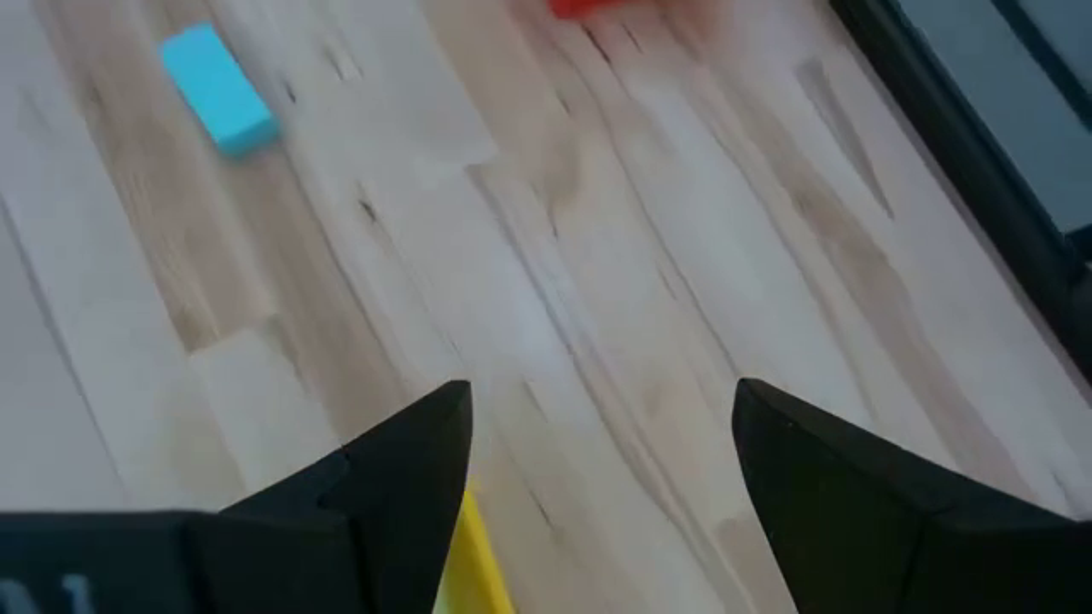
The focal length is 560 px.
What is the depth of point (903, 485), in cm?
6.5
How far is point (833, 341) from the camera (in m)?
0.29
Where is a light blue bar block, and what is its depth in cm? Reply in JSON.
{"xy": [222, 96], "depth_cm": 26.4}
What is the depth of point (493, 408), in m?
0.26
